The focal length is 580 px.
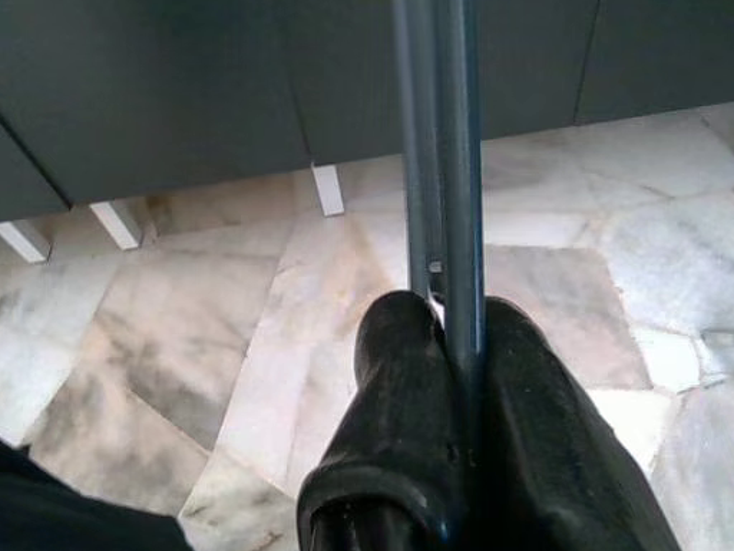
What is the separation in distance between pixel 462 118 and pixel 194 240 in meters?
1.075

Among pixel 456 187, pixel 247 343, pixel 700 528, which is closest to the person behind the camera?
pixel 456 187

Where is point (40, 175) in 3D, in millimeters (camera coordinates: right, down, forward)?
(-477, -145, 829)

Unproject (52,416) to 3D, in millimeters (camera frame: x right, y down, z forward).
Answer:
(-510, 229, 914)

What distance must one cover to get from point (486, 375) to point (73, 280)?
115.7 centimetres

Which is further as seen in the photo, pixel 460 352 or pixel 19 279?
pixel 19 279

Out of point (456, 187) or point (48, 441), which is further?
point (48, 441)

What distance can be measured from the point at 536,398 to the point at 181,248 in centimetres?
108.7

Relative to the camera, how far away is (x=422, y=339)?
0.075 m

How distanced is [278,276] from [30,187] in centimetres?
40.6

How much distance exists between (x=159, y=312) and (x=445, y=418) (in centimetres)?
101.4

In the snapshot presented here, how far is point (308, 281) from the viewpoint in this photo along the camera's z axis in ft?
3.262

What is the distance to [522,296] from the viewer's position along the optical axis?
3.016 feet

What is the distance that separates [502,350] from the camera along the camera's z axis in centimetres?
7.2

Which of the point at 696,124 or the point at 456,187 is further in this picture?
the point at 696,124

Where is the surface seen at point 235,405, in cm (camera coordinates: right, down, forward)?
(-20.3, 20.1, 88.0)

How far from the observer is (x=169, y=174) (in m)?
0.847

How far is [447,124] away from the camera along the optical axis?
7.2 centimetres

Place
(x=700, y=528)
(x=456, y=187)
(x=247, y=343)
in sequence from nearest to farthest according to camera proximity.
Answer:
1. (x=456, y=187)
2. (x=700, y=528)
3. (x=247, y=343)

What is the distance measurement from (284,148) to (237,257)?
0.949 feet

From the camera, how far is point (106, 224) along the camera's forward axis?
41.08 inches

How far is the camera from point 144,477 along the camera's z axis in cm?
83.4

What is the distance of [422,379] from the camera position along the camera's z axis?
0.067 metres
